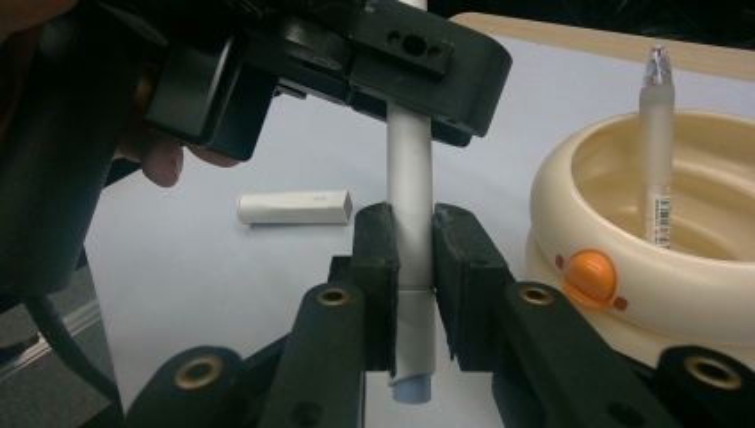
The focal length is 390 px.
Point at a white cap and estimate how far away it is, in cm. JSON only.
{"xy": [294, 207], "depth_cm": 29.1}
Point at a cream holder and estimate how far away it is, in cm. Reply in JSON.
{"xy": [677, 268], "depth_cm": 11.2}
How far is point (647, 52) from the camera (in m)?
0.40
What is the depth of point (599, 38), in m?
0.44
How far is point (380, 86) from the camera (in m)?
0.10
